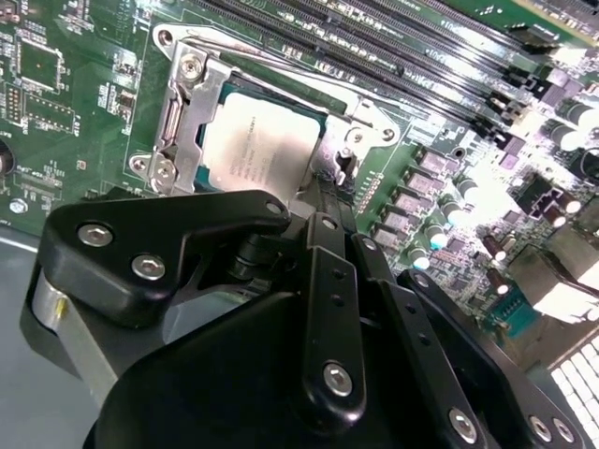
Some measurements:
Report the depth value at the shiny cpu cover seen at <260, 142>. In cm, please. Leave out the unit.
14.9
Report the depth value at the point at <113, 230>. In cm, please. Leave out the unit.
7.6
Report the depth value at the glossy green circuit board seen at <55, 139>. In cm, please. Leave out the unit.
16.1
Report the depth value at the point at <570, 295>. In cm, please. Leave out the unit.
15.8
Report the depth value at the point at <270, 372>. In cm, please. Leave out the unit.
6.7
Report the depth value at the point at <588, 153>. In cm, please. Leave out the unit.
14.7
